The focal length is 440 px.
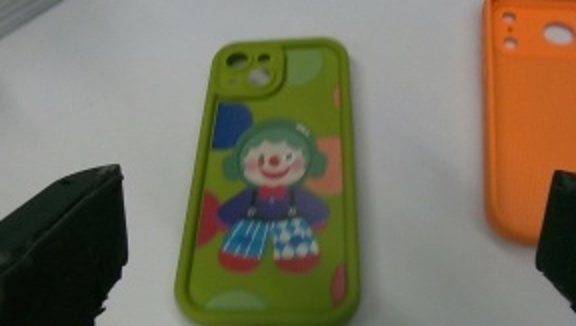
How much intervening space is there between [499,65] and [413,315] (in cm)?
13.9

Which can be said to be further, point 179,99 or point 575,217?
point 179,99

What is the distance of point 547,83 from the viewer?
219 mm

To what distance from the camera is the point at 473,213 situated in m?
0.192

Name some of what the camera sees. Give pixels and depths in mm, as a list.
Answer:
- green clown phone case (277, 179): 200 mm

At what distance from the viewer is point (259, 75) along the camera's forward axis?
232mm

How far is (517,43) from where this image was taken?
0.234m

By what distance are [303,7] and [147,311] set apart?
19.6 centimetres

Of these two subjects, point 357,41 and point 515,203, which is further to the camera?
point 357,41

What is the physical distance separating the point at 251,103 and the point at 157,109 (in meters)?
0.058

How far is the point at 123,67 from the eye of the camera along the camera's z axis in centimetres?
26.5

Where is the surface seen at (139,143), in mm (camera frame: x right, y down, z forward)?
(-80, -11, 234)

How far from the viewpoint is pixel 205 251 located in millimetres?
188

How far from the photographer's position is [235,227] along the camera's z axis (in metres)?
0.191

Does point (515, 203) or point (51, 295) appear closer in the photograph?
point (51, 295)

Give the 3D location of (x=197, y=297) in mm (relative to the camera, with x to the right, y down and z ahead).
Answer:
(-37, 54, 179)

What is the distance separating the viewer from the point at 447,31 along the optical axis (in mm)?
248

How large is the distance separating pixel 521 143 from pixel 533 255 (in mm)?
54
